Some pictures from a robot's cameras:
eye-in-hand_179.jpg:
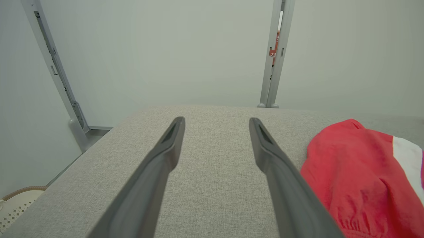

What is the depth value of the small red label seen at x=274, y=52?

0.683 meters

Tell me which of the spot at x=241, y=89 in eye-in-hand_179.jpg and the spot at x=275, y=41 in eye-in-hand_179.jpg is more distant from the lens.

the spot at x=241, y=89 in eye-in-hand_179.jpg

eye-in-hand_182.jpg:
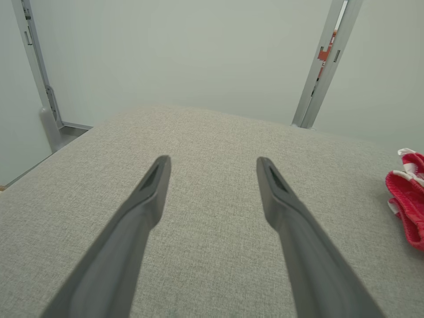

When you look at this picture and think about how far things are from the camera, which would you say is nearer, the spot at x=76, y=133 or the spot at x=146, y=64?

the spot at x=146, y=64

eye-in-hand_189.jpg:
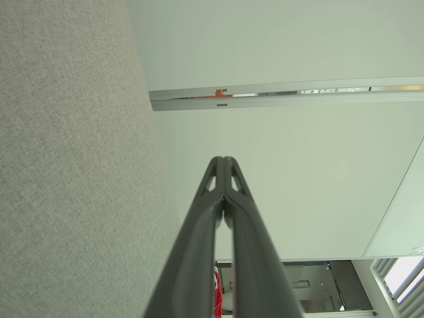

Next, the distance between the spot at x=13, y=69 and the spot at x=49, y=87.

0.029 meters

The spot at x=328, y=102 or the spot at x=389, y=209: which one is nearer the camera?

the spot at x=328, y=102

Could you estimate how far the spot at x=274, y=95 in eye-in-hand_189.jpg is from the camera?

0.688 meters

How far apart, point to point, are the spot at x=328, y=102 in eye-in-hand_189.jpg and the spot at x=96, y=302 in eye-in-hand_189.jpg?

0.755 meters

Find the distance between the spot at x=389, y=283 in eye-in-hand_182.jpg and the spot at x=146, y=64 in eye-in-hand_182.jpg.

0.798 meters

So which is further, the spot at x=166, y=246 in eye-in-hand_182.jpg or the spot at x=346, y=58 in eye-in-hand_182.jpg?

the spot at x=346, y=58 in eye-in-hand_182.jpg

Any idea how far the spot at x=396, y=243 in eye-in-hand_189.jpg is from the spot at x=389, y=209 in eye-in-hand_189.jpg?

0.269 meters

